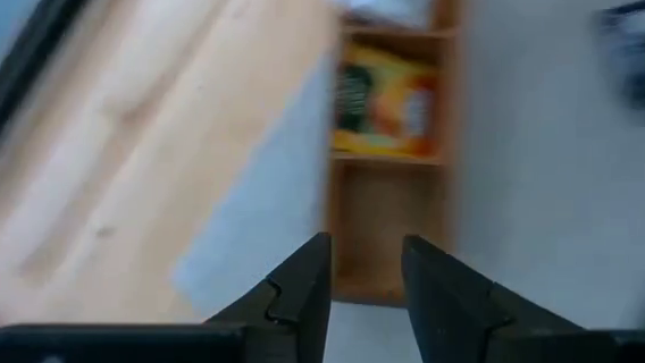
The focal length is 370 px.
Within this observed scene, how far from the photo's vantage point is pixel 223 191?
27.7 centimetres

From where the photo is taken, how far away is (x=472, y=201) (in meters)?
0.251

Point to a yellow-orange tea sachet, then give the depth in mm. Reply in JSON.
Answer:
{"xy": [385, 107], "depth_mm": 227}

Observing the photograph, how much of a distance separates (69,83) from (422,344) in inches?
12.94

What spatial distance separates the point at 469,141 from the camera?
9.98 inches

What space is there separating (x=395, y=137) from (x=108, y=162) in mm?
220

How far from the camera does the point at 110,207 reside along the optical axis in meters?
0.288

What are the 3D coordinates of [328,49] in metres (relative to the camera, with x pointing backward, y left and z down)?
(-0.272, -0.005, -0.097)

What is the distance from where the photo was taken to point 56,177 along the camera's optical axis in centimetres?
29.6

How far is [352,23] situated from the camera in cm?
21.6

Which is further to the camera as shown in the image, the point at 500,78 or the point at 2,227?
the point at 2,227

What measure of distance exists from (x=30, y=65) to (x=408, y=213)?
1.009ft

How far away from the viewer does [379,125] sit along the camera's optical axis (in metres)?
0.225

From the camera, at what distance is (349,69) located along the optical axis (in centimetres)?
22.2

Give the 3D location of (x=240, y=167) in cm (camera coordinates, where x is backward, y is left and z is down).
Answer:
(-27.6, 6.1, -1.0)

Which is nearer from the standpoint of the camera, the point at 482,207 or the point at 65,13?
the point at 482,207

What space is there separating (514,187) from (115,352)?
262 mm

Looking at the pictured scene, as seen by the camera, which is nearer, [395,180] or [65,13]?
[395,180]
